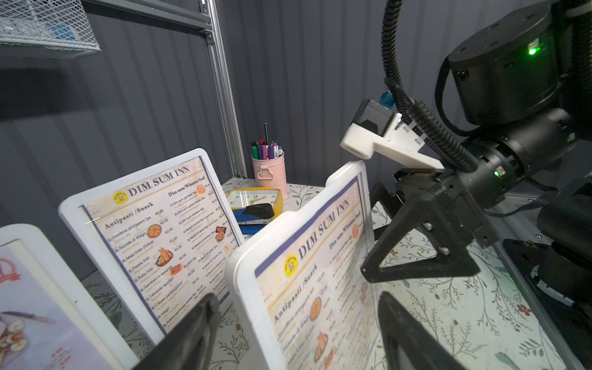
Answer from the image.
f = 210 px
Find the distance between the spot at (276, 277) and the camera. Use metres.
The spot at (276, 277) appears at a camera distance of 0.113 metres.
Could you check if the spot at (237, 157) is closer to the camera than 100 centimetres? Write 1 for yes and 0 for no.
1
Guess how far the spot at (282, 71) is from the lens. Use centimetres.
The camera is separated from the spot at (282, 71) by 61.7 centimetres.
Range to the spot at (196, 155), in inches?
Relative to the camera, the spot at (196, 155) sits at a depth of 11.9 inches.
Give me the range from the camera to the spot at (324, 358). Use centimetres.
From the viewpoint of this photo, the spot at (324, 358) is 15.3 centimetres away.
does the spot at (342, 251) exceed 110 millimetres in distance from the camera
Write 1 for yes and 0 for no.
1
